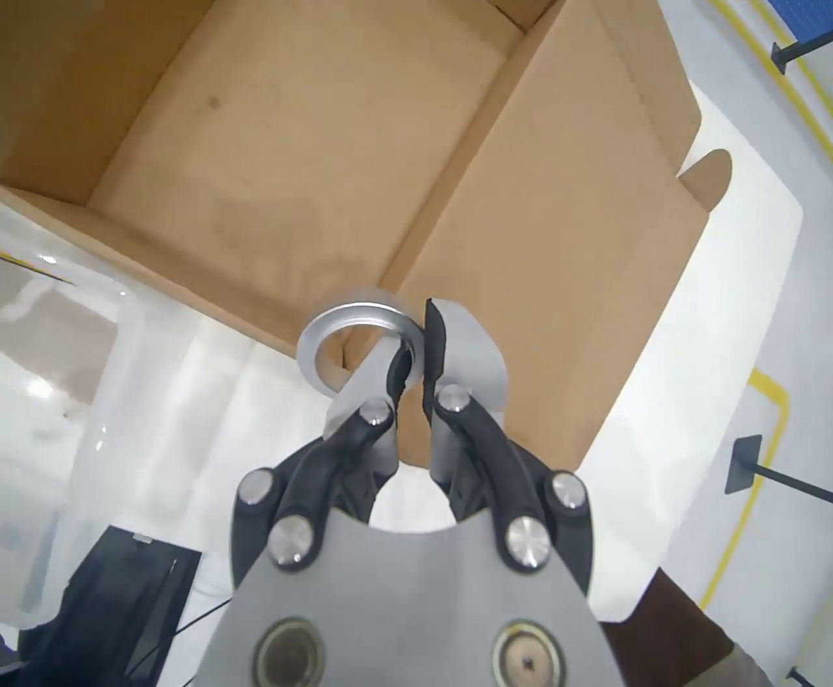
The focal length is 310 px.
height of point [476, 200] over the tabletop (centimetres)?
6

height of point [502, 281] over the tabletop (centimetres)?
5

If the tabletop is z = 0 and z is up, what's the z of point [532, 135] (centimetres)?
6

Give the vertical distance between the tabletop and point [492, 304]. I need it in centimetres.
5

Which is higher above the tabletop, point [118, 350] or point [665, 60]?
point [665, 60]

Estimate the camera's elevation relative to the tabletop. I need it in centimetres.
25

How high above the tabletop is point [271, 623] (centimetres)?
21

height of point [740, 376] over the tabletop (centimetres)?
0

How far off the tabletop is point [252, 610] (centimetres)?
20

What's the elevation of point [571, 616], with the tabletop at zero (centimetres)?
22

